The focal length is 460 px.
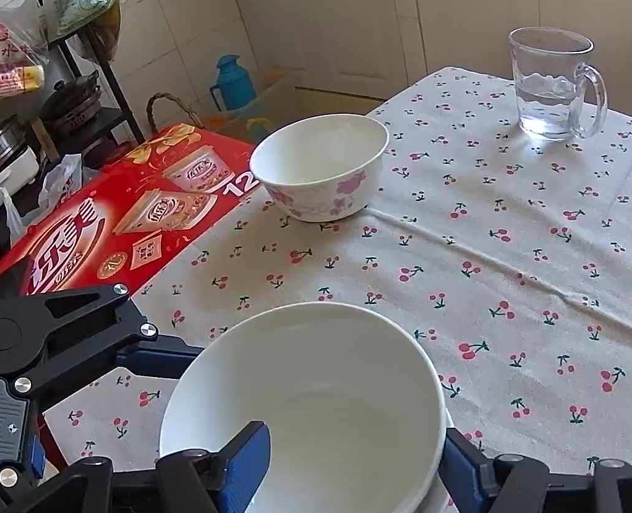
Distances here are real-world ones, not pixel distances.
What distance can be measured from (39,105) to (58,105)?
146mm

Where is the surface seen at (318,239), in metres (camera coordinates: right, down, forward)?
(0.002, -0.013, 0.355)

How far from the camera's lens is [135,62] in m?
1.51

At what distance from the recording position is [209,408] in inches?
6.34

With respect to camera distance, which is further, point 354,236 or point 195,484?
point 354,236

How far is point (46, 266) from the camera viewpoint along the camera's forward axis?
1.692 ft

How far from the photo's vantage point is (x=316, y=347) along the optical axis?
6.70 inches

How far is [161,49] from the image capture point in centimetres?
155.9

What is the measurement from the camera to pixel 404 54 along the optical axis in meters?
1.34

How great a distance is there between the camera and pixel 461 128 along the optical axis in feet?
1.42

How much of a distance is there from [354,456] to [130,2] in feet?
5.72

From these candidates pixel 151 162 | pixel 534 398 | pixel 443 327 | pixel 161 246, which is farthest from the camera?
pixel 151 162

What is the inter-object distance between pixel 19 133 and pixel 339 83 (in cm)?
110.5

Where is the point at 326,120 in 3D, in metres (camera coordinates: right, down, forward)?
(0.007, -0.121, 0.395)

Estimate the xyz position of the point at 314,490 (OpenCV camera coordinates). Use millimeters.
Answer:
(-2, 83, 149)

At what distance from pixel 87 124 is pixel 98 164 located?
0.490 feet

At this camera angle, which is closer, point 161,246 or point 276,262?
point 276,262

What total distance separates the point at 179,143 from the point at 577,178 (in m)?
0.51

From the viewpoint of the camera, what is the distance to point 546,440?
0.660 ft

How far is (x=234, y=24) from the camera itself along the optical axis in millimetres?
1717

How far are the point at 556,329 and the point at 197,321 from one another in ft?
0.80

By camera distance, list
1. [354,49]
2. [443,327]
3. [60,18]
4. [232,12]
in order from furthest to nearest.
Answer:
[232,12]
[354,49]
[60,18]
[443,327]

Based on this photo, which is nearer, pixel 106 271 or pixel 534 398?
pixel 534 398
